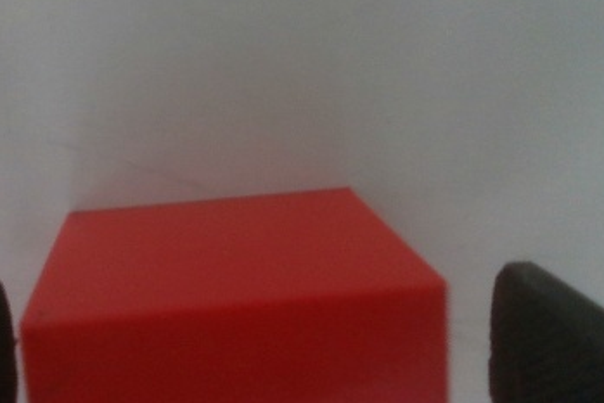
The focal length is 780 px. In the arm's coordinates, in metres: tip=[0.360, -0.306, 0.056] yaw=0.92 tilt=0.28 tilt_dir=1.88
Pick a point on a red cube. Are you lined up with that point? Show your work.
Red cube: pixel (234, 324)
Going straight down, the gripper lands at: (261, 337)
Offset right in the image ≈ -0.006 m
Offset up in the image ≈ 0.010 m
Image right, in the arm's axes = (cos(yaw), sin(yaw)) = (cos(0.92), sin(0.92)) = (0.606, 0.796)
Image up, in the arm's axes = (-sin(yaw), cos(yaw)) = (-0.796, 0.606)
Move = offset right × image right + offset up × image up = -0.006 × (0.606, 0.796) + 0.010 × (-0.796, 0.606) = (-0.012, 0.001) m
Target = tip + move = (0.360, -0.306) + (-0.012, 0.001) = (0.348, -0.305) m
Distance to move = √((-0.012)² + 0.001²) = 0.012 m
Lined up (within 0.02 m)? 0.012 < 0.02, so yes
